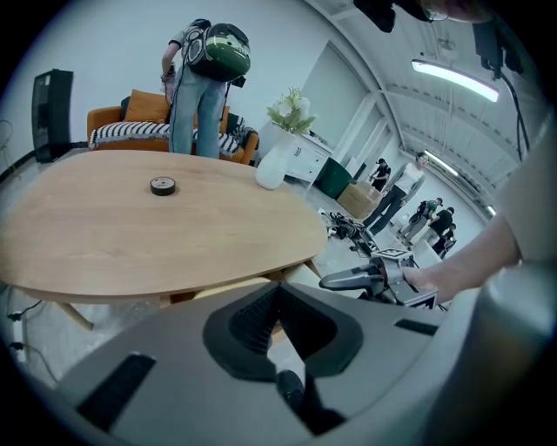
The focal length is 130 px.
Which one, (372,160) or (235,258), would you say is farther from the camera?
(372,160)

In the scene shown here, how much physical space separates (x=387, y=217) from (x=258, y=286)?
2616mm

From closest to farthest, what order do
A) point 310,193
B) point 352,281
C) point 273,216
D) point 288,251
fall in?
point 352,281 → point 288,251 → point 273,216 → point 310,193

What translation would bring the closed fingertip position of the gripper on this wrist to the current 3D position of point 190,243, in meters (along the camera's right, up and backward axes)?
(-0.150, 0.016, -0.079)

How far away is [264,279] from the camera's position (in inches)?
8.48

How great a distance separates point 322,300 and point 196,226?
0.234m

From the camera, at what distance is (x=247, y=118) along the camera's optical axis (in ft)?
5.066

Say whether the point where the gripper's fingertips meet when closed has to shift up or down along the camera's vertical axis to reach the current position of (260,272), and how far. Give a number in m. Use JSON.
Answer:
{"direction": "down", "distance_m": 0.033}

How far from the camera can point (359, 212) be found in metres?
2.326

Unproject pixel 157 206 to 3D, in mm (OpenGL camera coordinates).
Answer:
(-237, 28, -206)

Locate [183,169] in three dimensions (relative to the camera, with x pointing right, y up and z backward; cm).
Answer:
(-28.8, 15.5, -33.5)

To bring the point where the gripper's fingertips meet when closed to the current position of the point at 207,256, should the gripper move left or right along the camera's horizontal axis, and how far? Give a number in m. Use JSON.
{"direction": "left", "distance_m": 0.118}

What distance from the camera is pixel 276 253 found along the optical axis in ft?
0.835

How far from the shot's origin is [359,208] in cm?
232.3

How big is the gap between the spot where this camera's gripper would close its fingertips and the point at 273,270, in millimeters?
127

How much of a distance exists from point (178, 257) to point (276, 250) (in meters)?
0.174

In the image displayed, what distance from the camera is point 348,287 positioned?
0.188 metres

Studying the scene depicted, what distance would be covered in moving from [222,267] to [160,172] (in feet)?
1.076

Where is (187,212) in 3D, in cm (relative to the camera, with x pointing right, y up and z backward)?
(-18.0, 1.6, -23.2)

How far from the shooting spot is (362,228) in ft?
5.295

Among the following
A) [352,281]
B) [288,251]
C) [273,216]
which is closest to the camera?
[352,281]

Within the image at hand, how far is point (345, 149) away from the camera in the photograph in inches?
105.70

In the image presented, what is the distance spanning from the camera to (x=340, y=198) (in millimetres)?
2601

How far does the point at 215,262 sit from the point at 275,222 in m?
0.181

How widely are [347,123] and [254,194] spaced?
10.971ft

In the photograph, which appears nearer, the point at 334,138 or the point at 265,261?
the point at 265,261

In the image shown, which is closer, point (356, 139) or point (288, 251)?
point (288, 251)
